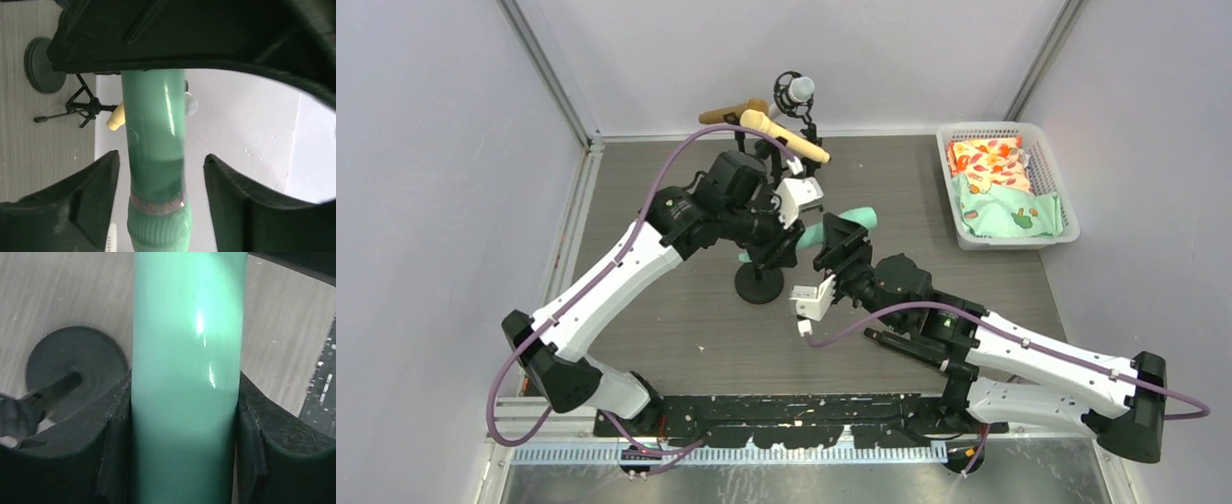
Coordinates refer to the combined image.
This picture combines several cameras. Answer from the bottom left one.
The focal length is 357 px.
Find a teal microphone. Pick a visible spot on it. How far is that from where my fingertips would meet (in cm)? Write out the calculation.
Where the fingertips would meet: at (181, 372), depth ≈ 14.9 cm
Teal microphone: at (188, 311), depth ≈ 9.1 cm
Ahead = object depth − fingertip depth = 9.1 − 14.9 = -5.8 cm
Right of the fingertips ≈ 0.3 cm
Down from the fingertips ≈ -2.2 cm
Straight-line distance = √(ahead² + right² + down²) = √((-5.8)² + 0.3² + (-2.2)²) = 6.2 cm
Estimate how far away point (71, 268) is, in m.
0.394
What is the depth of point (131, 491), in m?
0.106
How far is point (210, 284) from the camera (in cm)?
9.1
